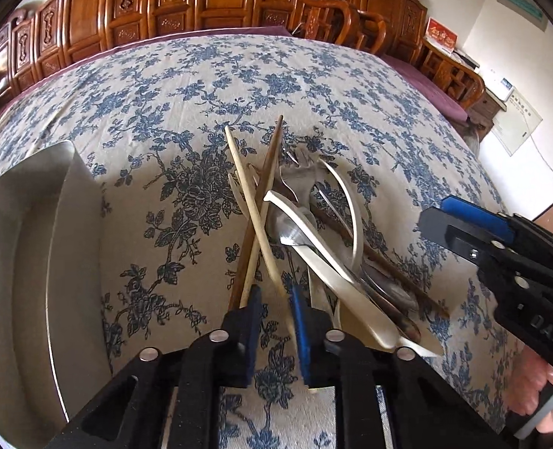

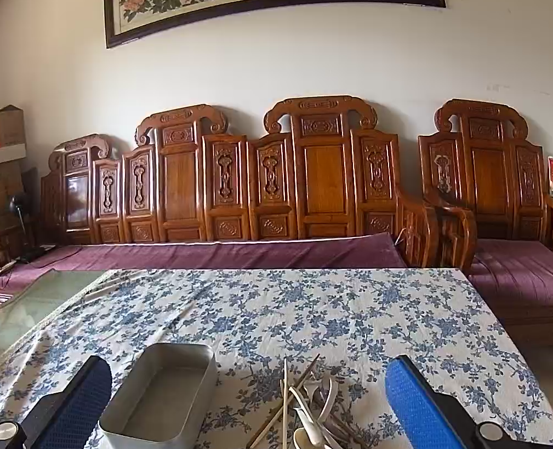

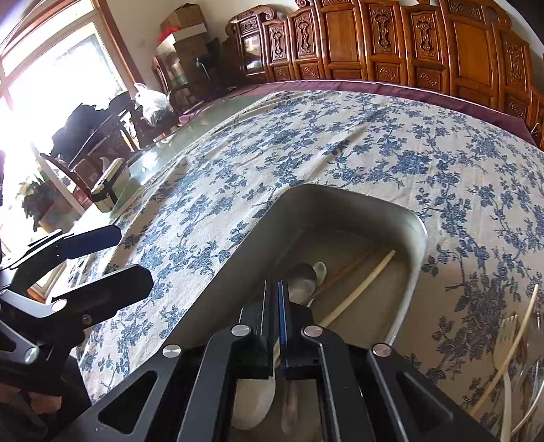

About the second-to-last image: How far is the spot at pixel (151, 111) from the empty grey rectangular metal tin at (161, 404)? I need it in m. The real-world distance between the spot at pixel (151, 111) and the empty grey rectangular metal tin at (161, 404) is approximately 1.600 meters.
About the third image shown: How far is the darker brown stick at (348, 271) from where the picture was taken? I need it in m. From the lens, the darker brown stick at (348, 271) is about 0.176 meters away.
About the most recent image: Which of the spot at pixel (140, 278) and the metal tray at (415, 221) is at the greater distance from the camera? Checking the spot at pixel (140, 278) against the metal tray at (415, 221), the farther from the camera turns out to be the metal tray at (415, 221).
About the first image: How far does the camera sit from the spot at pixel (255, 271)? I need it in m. Seen from the camera, the spot at pixel (255, 271) lies at a depth of 0.139 meters.
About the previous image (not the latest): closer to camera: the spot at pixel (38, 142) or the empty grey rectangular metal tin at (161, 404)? Comparing the spot at pixel (38, 142) and the empty grey rectangular metal tin at (161, 404), the smaller distance from the camera belongs to the empty grey rectangular metal tin at (161, 404).
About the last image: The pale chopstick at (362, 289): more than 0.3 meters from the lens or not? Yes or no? No.
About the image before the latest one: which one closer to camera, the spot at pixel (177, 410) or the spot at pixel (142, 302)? Between the spot at pixel (177, 410) and the spot at pixel (142, 302), the one closer to the camera is the spot at pixel (177, 410).
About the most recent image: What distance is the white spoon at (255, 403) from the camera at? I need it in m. Relative to the camera, the white spoon at (255, 403) sits at a depth of 0.110 meters.
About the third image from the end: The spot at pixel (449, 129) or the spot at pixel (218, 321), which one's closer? Between the spot at pixel (449, 129) and the spot at pixel (218, 321), the nearer to the camera turns out to be the spot at pixel (218, 321).
